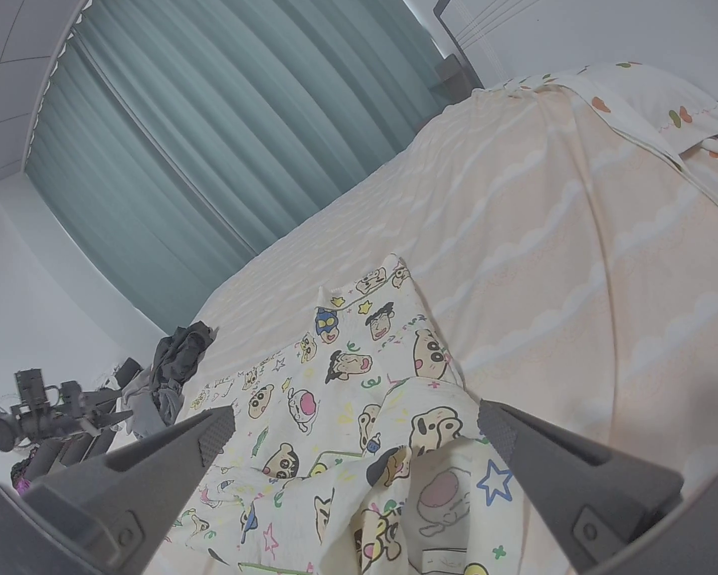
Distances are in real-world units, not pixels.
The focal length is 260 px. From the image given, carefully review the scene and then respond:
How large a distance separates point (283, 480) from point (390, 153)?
1559mm

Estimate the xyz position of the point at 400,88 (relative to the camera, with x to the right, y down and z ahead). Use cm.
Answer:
(23.7, -109.0, 119.9)

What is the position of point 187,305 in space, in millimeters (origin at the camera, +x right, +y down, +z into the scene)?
(-1558, 172, 2088)

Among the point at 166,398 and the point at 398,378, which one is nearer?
the point at 398,378

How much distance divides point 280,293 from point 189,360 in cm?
36.5

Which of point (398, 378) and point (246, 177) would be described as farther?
point (246, 177)

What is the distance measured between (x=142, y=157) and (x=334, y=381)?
2057 millimetres

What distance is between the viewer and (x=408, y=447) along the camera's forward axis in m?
0.15

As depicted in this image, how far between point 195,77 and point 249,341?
161.6cm

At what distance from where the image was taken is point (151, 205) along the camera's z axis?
154.0 centimetres

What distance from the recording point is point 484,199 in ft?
0.88

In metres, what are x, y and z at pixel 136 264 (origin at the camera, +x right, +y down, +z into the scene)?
(-1.969, -0.188, 1.845)

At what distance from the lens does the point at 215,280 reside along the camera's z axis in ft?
6.31

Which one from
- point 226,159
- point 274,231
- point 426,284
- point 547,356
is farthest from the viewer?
point 274,231

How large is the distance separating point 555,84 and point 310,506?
48.6 cm

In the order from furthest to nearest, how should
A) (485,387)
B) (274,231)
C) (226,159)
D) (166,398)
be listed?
(274,231) > (226,159) > (166,398) > (485,387)

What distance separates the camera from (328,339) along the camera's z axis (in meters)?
0.34

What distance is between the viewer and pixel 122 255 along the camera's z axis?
178.7 centimetres

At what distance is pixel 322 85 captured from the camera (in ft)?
3.89

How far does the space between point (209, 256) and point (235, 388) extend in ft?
5.58

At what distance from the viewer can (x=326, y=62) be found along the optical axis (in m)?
1.11

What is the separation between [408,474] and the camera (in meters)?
0.13

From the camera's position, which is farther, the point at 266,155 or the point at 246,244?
the point at 246,244
